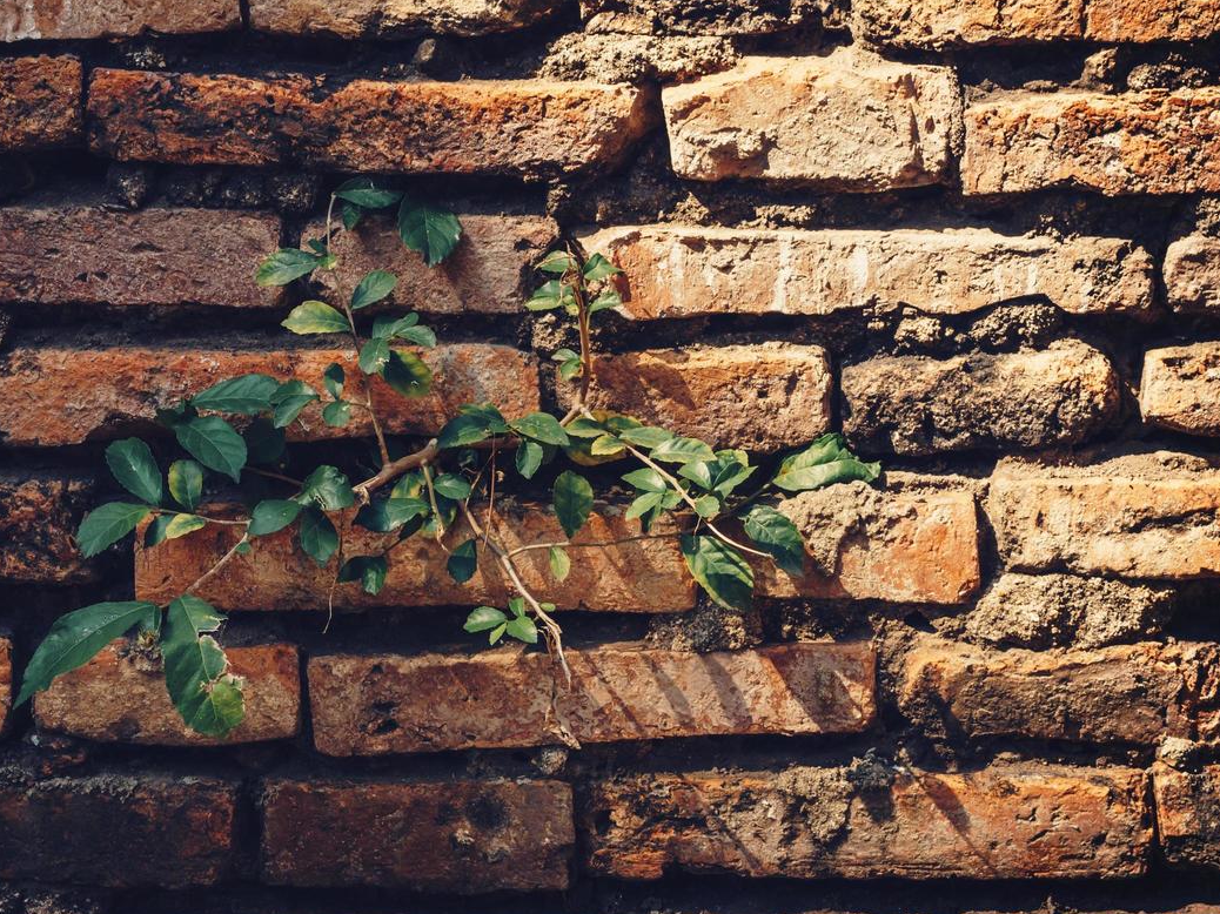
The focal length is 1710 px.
what depth is the pale tan brick at column 867, row 273 at
Measure in cm. Spell it out.
Answer:
sixty-five centimetres
What's the distance to the green leaf at column 199, row 667 from the camera position, in cm? Spell it out.
Answer:
sixty centimetres
In this picture, how far from the camera is the green plant at column 420, row 476, in cm? Spell it out.
Answer:
sixty-five centimetres
Please determine how far apart the green leaf at column 199, row 667 and the point at column 947, row 772 are. Measure in cm. Spell it out.
Answer:
thirty centimetres
Give an estimate of the distance between the pale tan brick at column 867, row 273 and the point at column 514, row 142. Measure in cm. Spell it out.
Answer:
fourteen centimetres
dist the green plant at column 420, row 476 to the point at column 209, row 290, in cm? Spell it out.
Answer:
eleven centimetres
Estimate how far from the lens the point at column 947, row 772 is. Measure in cm. Spell it out.
Answer:
sixty-six centimetres
